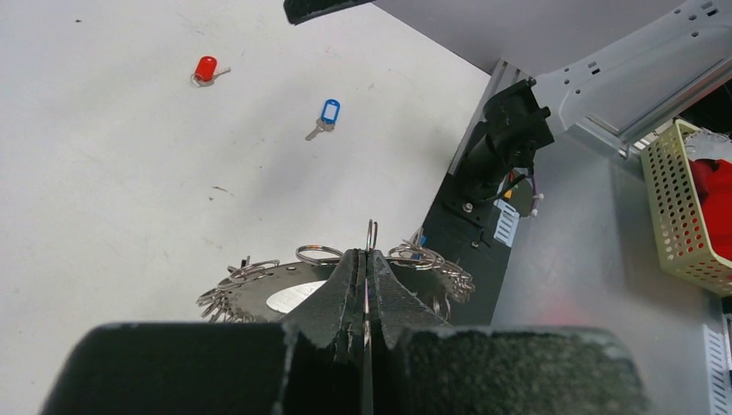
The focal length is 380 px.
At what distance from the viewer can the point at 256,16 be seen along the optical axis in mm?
582

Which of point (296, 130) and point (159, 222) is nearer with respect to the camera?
point (159, 222)

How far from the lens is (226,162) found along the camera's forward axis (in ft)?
1.467

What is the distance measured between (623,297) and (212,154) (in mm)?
604

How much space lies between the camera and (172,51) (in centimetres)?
50.0

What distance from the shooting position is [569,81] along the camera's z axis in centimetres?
42.4

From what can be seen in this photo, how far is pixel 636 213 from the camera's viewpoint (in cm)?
64.2

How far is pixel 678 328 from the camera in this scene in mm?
553

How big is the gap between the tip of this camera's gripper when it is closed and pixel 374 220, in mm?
327

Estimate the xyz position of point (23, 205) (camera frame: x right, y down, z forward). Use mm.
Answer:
(-336, -6, 359)

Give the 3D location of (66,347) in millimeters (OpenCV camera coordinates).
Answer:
(-261, 117, 318)

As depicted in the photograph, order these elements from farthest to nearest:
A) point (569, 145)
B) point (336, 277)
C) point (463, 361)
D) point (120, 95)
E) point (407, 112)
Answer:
point (569, 145) → point (407, 112) → point (120, 95) → point (336, 277) → point (463, 361)

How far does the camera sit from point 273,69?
54.1cm

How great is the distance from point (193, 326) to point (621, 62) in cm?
48.9

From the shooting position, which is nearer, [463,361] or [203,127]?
[463,361]

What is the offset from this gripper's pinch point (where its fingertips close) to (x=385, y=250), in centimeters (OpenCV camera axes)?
(2.0, 2.9, 30.9)

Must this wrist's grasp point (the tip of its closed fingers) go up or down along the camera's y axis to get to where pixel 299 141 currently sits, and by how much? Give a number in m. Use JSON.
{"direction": "up", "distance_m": 0.111}

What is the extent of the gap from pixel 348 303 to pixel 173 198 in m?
0.382

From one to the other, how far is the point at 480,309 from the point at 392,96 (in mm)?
343

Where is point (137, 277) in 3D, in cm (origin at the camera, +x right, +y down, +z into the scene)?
(-22.5, 6.3, 36.0)

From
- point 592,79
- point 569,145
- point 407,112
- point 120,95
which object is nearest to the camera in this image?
point 592,79

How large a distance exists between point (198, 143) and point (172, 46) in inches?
6.57

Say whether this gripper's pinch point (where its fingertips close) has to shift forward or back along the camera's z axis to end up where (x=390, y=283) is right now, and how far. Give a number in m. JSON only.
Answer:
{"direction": "back", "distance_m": 0.046}

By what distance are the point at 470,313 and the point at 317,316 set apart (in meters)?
0.408

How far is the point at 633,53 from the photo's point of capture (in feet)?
1.277

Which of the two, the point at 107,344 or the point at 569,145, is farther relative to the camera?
the point at 569,145

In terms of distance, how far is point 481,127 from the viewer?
0.607 m
